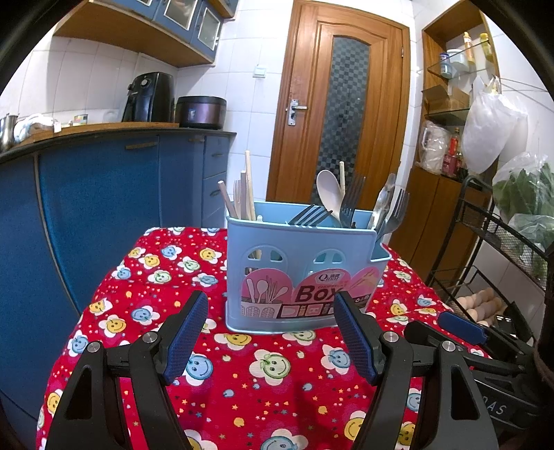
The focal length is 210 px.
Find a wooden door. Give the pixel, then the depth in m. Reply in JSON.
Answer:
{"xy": [346, 103], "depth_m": 1.126}

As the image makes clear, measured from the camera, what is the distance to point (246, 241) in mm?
186

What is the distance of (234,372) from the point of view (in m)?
0.171

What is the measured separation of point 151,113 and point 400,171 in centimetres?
151.9

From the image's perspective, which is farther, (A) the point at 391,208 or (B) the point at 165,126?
(B) the point at 165,126

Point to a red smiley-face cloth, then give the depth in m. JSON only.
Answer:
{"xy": [242, 373], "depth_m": 0.172}

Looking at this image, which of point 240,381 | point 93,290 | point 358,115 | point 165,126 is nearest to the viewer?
point 240,381

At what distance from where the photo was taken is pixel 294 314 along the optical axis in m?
0.230

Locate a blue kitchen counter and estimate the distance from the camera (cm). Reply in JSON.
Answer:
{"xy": [103, 193], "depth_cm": 43.8}

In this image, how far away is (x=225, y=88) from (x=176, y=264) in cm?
137.8

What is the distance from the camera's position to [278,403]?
15.1cm

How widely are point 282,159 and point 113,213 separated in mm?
1092

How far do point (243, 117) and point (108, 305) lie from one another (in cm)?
138.6

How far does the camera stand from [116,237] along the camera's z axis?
52.4 centimetres

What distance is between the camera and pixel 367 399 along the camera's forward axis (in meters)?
0.151

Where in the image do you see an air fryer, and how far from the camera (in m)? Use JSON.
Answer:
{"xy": [149, 97], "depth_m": 0.675}

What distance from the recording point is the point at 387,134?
1159 mm

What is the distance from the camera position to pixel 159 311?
240 millimetres

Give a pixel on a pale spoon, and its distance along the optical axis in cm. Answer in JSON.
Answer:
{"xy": [329, 195], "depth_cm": 23.6}

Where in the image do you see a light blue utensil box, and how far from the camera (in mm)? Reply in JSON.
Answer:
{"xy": [305, 262], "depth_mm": 199}

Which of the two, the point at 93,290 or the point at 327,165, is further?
the point at 327,165

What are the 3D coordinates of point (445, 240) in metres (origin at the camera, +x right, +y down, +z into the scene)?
(0.446, 0.008, 0.416)

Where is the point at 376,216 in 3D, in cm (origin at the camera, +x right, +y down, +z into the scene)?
(13.6, -2.6, 25.4)
